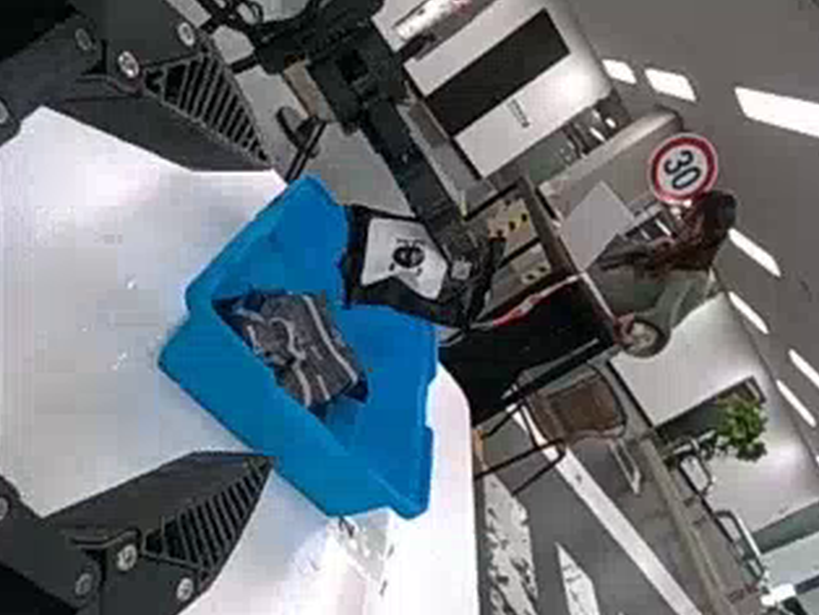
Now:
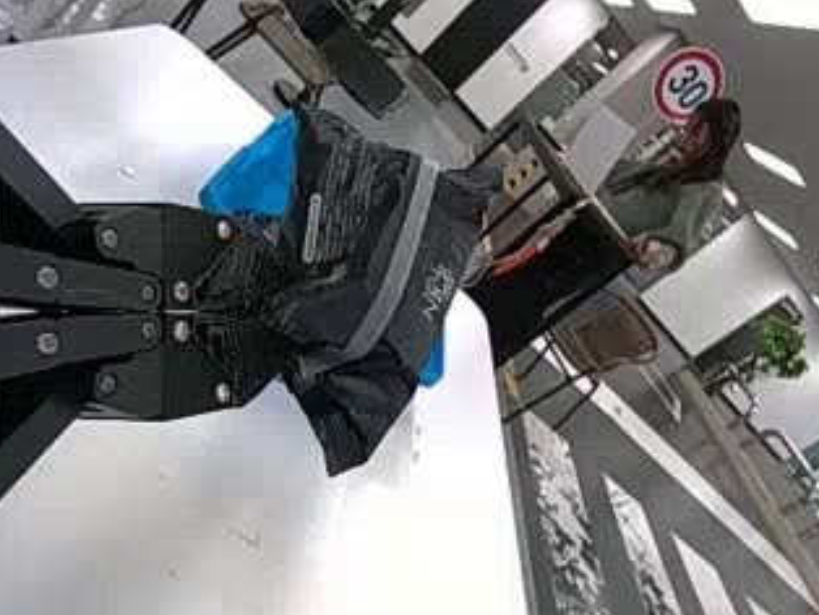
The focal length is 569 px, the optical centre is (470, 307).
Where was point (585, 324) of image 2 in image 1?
[558, 390]
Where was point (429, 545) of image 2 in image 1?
out of view
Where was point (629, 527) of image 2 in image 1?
[578, 605]
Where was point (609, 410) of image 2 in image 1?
[570, 478]
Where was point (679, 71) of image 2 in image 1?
[675, 154]
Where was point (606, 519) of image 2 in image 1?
[555, 596]
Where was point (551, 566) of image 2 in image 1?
out of view
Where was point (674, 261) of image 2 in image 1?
[655, 345]
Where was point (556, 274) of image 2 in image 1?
[537, 341]
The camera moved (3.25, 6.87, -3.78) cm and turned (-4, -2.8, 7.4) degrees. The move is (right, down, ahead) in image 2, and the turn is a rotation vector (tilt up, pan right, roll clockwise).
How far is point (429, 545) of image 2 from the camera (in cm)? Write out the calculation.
Same point in image 1: out of view, so can't triangulate
Depth by eye ≈ 44.9 cm
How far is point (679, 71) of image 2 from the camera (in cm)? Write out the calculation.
Same point in image 1: (675, 154)
Lens distortion: small
Without the rotation = (675, 154) rotated by (4, 2.8, -7.4) degrees = (687, 79)
Shift in x = 687 - 679 = 8 px, too small to triangulate
Depth by eye ≈ 344.3 cm
